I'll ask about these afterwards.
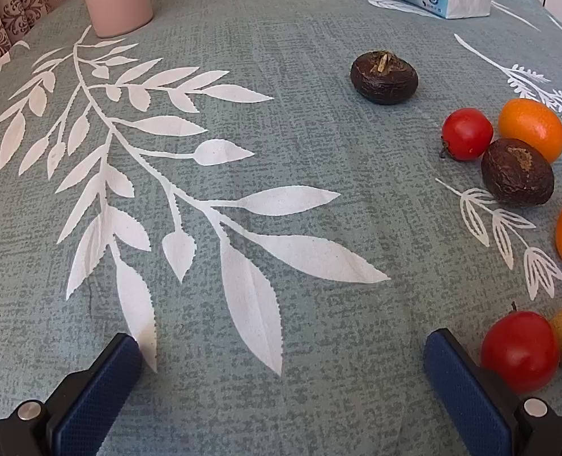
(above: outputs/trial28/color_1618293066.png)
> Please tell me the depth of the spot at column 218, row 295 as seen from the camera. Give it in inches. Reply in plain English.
I'd estimate 4.8 inches.
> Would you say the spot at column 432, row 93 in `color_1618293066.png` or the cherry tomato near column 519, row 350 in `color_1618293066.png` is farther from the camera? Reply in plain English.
That would be the spot at column 432, row 93 in `color_1618293066.png`.
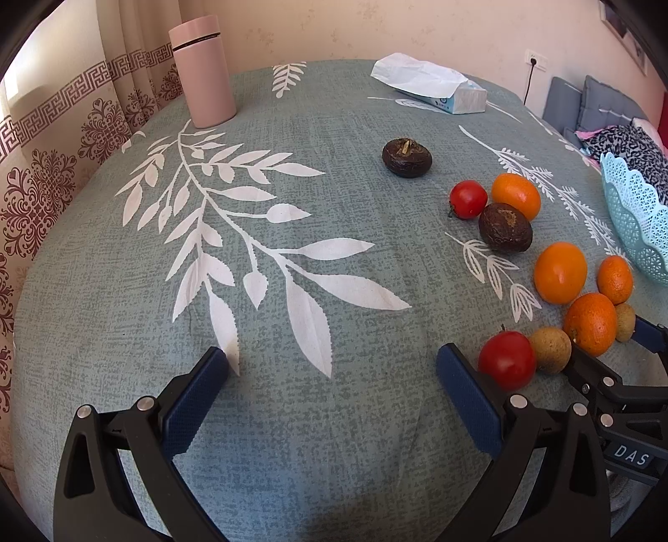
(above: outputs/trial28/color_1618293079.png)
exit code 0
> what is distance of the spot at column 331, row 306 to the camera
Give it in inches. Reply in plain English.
Somewhere near 4.9 inches.
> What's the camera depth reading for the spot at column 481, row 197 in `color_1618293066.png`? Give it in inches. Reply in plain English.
It's about 5.7 inches away.
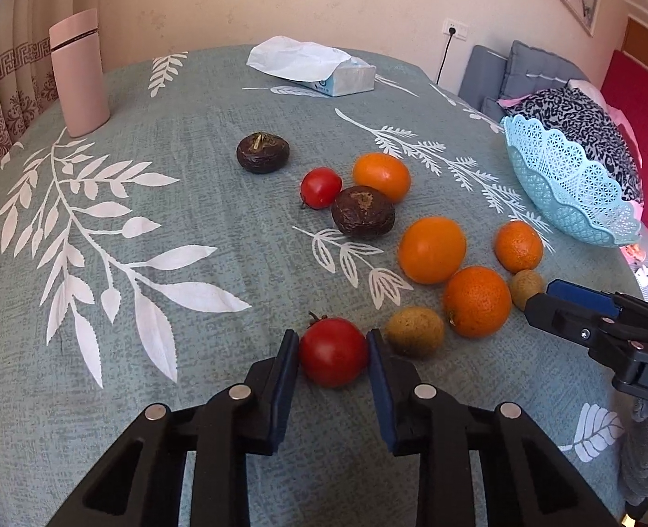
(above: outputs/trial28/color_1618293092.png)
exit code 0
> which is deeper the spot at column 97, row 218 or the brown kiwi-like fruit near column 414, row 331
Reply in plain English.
It's the spot at column 97, row 218.
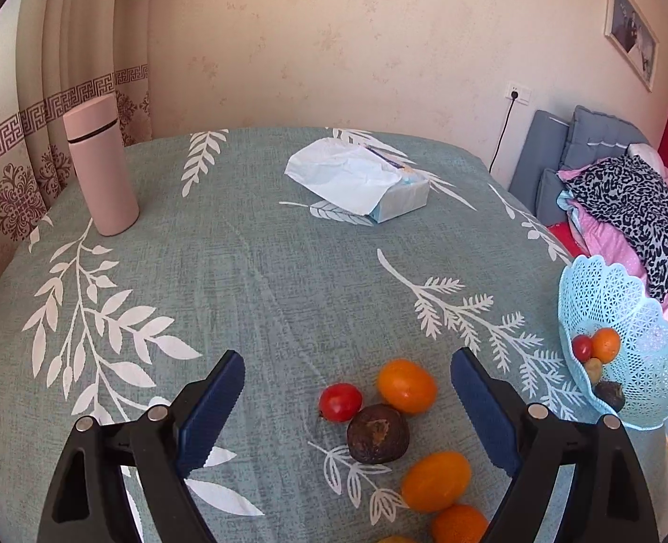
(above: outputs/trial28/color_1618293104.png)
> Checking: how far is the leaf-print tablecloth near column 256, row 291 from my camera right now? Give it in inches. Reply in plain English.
The leaf-print tablecloth near column 256, row 291 sits about 9.7 inches away.
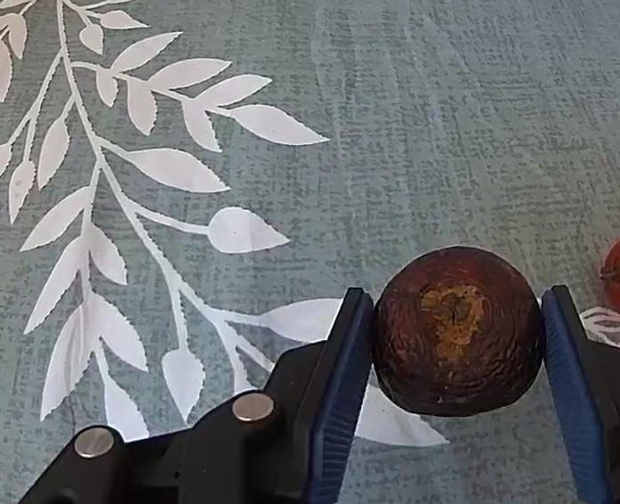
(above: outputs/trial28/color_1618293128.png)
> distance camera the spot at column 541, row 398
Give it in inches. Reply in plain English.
Approximately 6.0 inches.
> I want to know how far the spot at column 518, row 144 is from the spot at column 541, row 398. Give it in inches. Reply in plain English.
Straight line: 4.2 inches.
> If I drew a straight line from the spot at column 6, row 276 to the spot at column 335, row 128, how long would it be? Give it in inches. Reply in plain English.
I'd say 5.7 inches.
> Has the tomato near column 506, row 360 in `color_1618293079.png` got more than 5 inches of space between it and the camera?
no
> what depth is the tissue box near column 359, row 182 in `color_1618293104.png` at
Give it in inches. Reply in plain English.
It's 11.9 inches away.
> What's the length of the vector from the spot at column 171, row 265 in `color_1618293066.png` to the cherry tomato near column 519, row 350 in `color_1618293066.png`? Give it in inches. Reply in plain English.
Approximately 5.0 inches.
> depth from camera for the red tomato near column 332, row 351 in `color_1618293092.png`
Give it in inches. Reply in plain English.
I'd estimate 4.2 inches.
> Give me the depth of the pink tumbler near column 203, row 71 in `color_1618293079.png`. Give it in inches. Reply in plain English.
Around 8.3 inches.
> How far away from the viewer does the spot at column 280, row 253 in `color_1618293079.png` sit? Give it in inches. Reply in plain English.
5.7 inches, roughly.
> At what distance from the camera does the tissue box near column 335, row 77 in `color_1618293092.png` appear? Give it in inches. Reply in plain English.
Close to 11.8 inches.
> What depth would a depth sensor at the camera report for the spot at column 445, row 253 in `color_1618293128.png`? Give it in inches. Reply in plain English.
Close to 4.8 inches.
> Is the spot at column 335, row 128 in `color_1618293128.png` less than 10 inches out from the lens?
yes
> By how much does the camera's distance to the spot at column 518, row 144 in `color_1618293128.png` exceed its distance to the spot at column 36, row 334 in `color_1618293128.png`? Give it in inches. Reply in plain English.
The spot at column 518, row 144 in `color_1618293128.png` sits 1.3 inches further back.
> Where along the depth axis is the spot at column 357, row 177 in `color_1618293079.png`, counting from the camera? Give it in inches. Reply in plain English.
It's roughly 7.3 inches from the lens.
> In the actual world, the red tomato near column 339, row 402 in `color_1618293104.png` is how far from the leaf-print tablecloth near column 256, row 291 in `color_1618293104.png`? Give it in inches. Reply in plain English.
4.9 inches or so.
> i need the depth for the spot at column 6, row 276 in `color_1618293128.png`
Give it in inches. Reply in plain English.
Looks like 7.4 inches.
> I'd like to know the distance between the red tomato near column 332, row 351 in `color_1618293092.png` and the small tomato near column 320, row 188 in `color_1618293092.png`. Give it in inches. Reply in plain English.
About 4.2 inches apart.
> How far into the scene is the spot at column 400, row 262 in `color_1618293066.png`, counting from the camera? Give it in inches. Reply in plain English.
About 5.0 inches from the camera.
